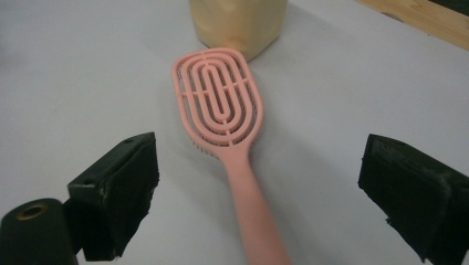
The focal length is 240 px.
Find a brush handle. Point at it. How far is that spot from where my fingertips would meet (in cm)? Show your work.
Where the fingertips would meet: at (253, 146), depth ≈ 11.2 cm
Brush handle: at (264, 248), depth ≈ 16.2 cm
Forward = object depth − fingertip depth = 16.2 − 11.2 = 5.0 cm
Right of the fingertips ≈ 1.2 cm
Down from the fingertips ≈ 7.3 cm
Distance = √(forward² + right² + down²) = √(5.0² + 1.2² + 7.3²) = 8.9 cm
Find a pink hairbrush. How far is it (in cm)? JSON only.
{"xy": [217, 94], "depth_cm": 22.1}
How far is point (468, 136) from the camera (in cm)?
23.2
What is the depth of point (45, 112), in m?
0.249
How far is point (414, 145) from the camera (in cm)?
22.9
